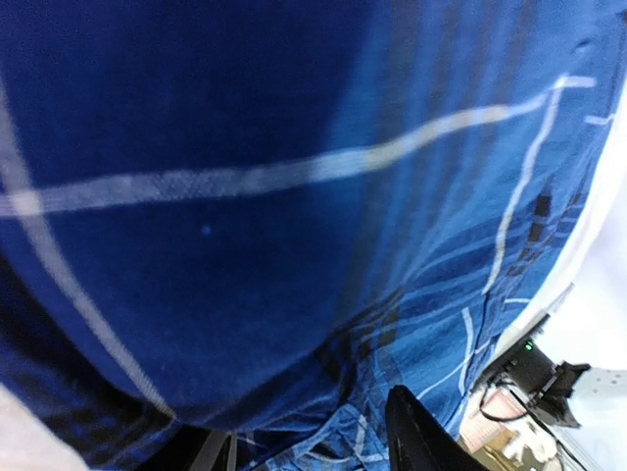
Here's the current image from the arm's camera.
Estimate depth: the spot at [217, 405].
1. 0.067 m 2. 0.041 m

1.

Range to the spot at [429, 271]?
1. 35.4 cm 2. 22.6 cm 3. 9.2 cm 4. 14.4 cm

3.

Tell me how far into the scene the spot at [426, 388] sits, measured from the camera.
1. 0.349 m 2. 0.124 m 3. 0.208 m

2.

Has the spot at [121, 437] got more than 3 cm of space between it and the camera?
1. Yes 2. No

1.

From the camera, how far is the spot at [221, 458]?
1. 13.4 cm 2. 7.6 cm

2.

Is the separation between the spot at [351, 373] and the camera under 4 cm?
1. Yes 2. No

2.

